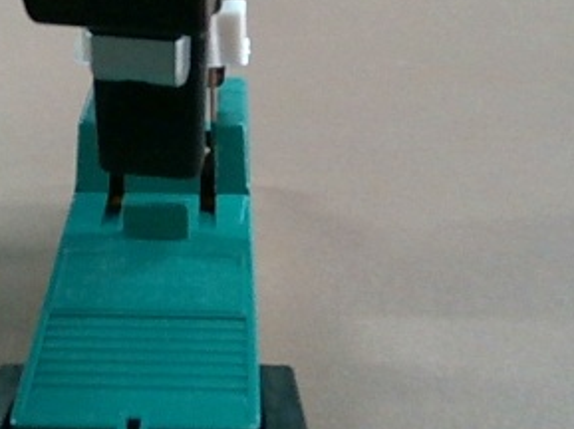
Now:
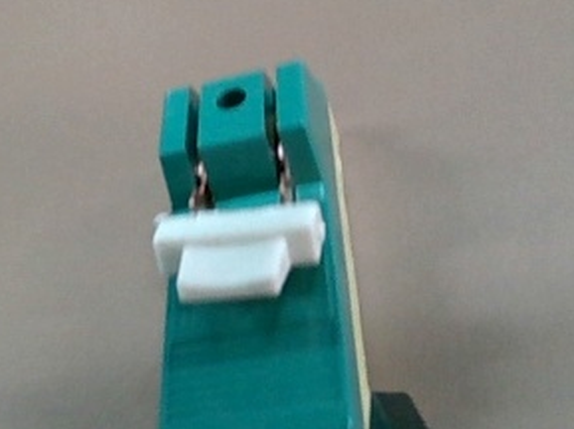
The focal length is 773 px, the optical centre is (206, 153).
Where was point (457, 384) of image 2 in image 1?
out of view
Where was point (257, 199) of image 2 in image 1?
[173, 199]
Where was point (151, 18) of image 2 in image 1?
[66, 60]
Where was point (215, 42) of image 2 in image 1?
hidden
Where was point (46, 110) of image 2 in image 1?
out of view
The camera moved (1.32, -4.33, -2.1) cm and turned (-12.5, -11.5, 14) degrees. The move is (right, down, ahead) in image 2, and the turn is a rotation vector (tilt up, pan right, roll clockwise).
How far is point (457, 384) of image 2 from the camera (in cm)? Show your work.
In image 1: out of view, so can't triangulate
Depth by eye ≈ 18.1 cm
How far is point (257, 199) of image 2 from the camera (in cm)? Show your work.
In image 1: (173, 199)
Lens distortion: small
Corrected for the turn = (173, 199) rotated by (12.5, 11.5, -14) degrees = (320, 17)
Parallax in y = 17 - 199 = -182 px
Pixels from centre = 17 - 153 = -136 px
Depth = (focal length × move down - pixels from centre × move ahead) / parallax = (773 × (-4.33) - (-136) × (-2.1)) / (-182) = (-3347.09 - 285.6) / (-182) = -3632.69 / (-182) = 20.0 cm
